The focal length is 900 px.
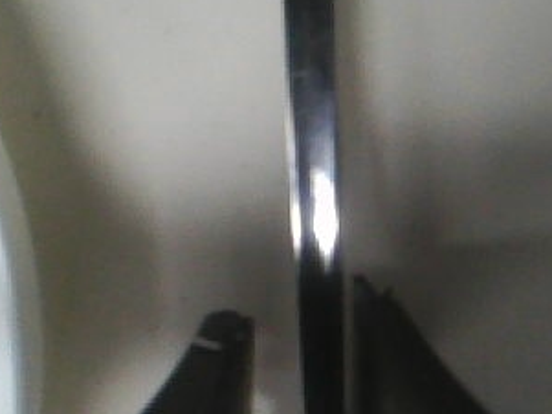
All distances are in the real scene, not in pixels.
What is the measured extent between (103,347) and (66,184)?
2.6cm

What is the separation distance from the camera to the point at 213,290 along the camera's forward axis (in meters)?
0.138

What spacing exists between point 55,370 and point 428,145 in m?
0.070

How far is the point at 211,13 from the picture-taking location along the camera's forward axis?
0.128 meters

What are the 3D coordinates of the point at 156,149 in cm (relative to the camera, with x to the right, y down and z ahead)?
(-1.8, -0.9, 13.4)

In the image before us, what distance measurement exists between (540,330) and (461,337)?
0.036 feet

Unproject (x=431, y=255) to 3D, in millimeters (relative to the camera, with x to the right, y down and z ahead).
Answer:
(22, 7, 128)

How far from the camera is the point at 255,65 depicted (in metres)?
0.128

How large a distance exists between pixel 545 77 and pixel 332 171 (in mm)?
31

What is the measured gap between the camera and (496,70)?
0.394 ft

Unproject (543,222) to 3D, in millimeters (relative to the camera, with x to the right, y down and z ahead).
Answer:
(36, 2, 123)

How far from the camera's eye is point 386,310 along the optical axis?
0.370 ft

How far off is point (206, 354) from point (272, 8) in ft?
0.167

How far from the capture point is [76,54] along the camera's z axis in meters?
0.133

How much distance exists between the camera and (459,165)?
4.89 inches

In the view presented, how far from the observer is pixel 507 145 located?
4.81 inches

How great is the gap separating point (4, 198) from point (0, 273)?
0.011 metres

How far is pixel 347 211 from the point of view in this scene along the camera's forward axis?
0.129 meters
